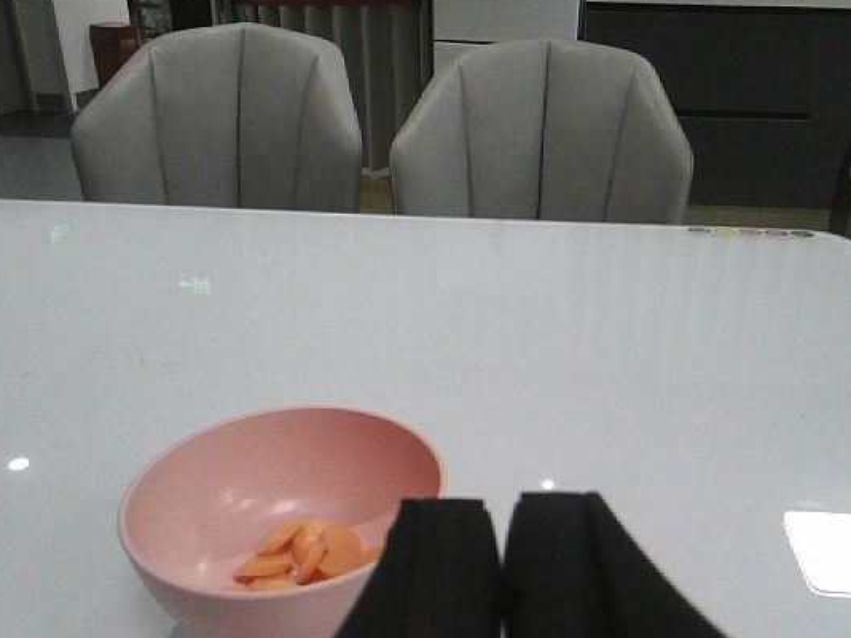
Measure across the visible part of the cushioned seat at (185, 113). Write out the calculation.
Physical size ≈ 44.1 cm
Opposite edges: (84, 109), (356, 120)
Size in pixels = √((356 − 84)² + (120 − 109)²) = 272 px
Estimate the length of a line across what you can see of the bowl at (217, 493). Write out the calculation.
Physical size ≈ 12.5 cm
Opposite edges: (182, 624), (347, 409)
Size in pixels = √((347 − 182)² + (624 − 409)²) = 271 px
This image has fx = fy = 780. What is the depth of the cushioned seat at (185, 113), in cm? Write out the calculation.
Distance = focal length × physical size / size in pixels = 780 × 44.1 / 272 = 126.5 cm
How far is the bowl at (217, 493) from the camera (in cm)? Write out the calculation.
Distance = focal length × physical size / size in pixels = 780 × 12.5 / 271 = 36.0 cm
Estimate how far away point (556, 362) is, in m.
0.59
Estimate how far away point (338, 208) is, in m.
1.28
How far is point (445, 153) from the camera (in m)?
1.25
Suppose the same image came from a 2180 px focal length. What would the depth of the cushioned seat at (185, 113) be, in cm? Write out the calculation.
Distance = focal length × physical size / size in pixels = 2180 × 44.1 / 272 = 353.4 cm
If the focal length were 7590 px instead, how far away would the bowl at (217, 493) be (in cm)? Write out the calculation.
Distance = focal length × physical size / size in pixels = 7590 × 12.5 / 271 = 350.1 cm
